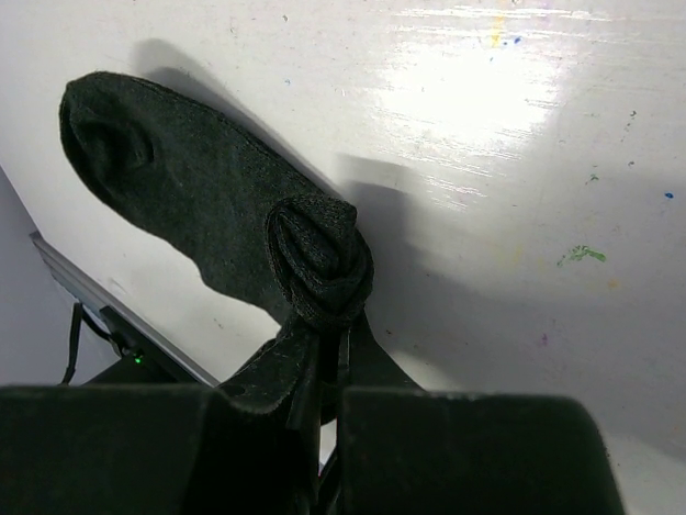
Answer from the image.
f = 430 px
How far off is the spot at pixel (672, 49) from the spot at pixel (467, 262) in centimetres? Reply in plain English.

The segment joining the spot at pixel (467, 262) and the spot at pixel (672, 49) has a length of 6.4 centimeters.

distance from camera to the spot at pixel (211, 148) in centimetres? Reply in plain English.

The camera is separated from the spot at pixel (211, 148) by 16.3 centimeters.

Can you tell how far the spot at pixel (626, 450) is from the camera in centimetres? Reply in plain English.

From the viewpoint of this photo, the spot at pixel (626, 450) is 11.5 centimeters away.

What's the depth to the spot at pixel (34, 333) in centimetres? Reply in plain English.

Relative to the camera, the spot at pixel (34, 333) sits at a depth of 61.9 centimeters.

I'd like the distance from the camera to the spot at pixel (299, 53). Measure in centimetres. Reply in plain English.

The spot at pixel (299, 53) appears at a camera distance of 11.9 centimeters.

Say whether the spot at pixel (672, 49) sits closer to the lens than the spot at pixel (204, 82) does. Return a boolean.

true

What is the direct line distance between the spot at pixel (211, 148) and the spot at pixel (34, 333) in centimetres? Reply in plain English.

As the crow flies, the spot at pixel (211, 148) to the spot at pixel (34, 333) is 62.0 centimeters.

